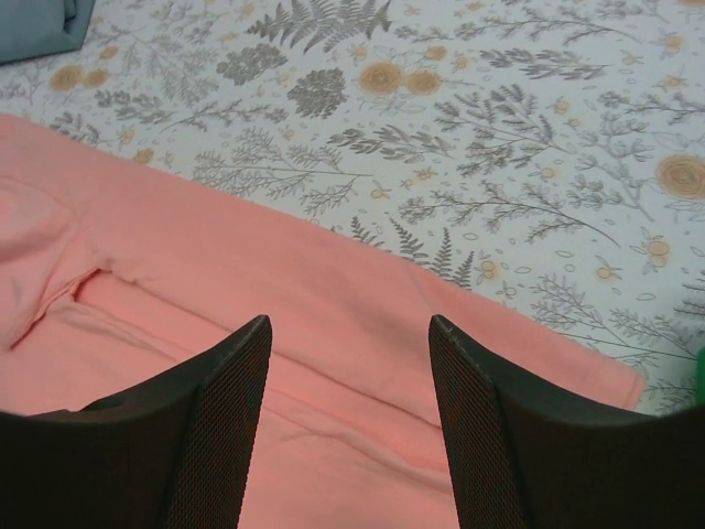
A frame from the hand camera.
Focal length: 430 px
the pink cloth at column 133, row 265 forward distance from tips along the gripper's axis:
6 inches.
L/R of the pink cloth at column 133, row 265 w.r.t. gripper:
Left.
